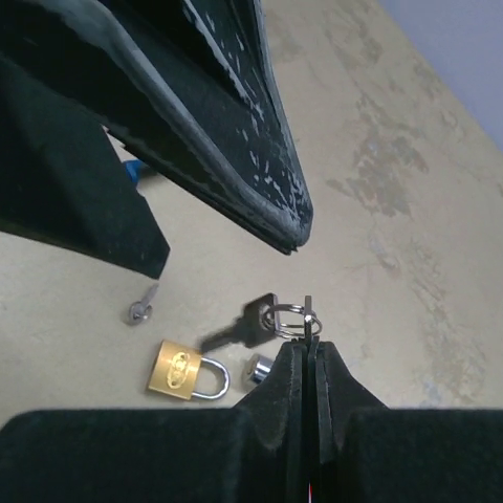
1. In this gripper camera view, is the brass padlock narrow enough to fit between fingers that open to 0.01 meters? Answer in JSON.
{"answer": false}
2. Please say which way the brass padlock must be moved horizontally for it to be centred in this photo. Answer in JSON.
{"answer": "right"}
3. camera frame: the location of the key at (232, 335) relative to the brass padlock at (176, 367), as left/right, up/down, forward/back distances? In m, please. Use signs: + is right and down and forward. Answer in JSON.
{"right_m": 0.033, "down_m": -0.016, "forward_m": 0.036}
